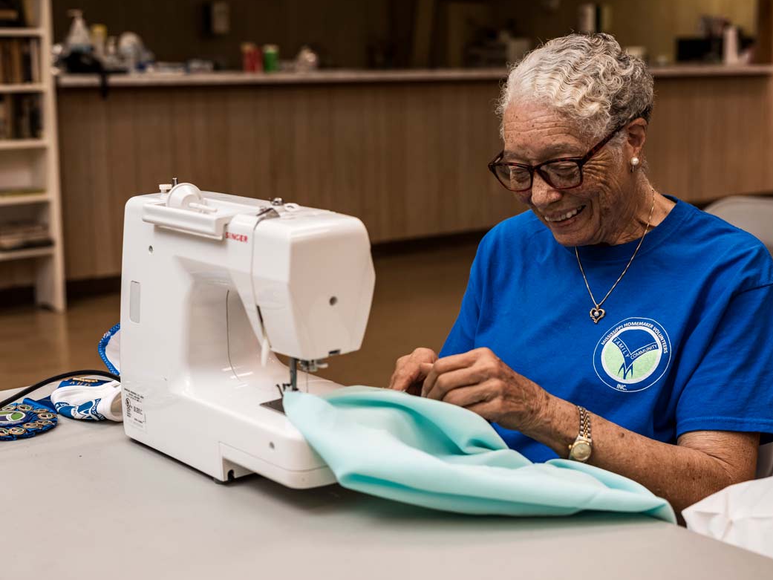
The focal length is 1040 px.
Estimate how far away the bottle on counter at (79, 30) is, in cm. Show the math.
Edges: (79, 9), (79, 50)
Actual size ≈ 19.5 cm
Size in the image = 50 - 9 = 41 px
Distance = focal length · actual size / size in the image = 1040 · 19.5 / 41 = 494.6 cm
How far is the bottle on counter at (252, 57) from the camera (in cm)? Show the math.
Edges: (251, 42), (251, 72)
Actual size ≈ 17.6 cm
Size in the image = 72 - 42 = 30 px
Distance = focal length · actual size / size in the image = 1040 · 17.6 / 30 = 610.1 cm
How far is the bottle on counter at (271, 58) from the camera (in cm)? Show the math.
Edges: (271, 44), (271, 72)
Actual size ≈ 16.1 cm
Size in the image = 72 - 44 = 28 px
Distance = focal length · actual size / size in the image = 1040 · 16.1 / 28 = 598.0 cm
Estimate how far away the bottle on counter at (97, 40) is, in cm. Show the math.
Edges: (98, 23), (98, 55)
Actual size ≈ 16.1 cm
Size in the image = 55 - 23 = 32 px
Distance = focal length · actual size / size in the image = 1040 · 16.1 / 32 = 523.2 cm
